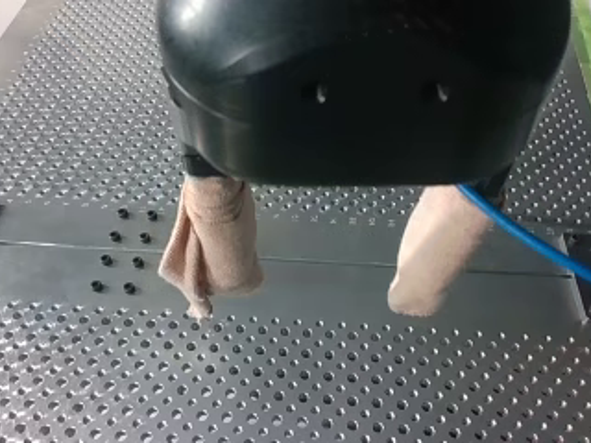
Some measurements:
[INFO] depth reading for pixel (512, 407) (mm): 448
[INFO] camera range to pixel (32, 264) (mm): 541
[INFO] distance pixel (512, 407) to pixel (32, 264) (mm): 450
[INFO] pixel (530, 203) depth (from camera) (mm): 591
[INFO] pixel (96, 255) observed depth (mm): 549
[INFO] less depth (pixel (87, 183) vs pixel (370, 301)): pixel (370, 301)
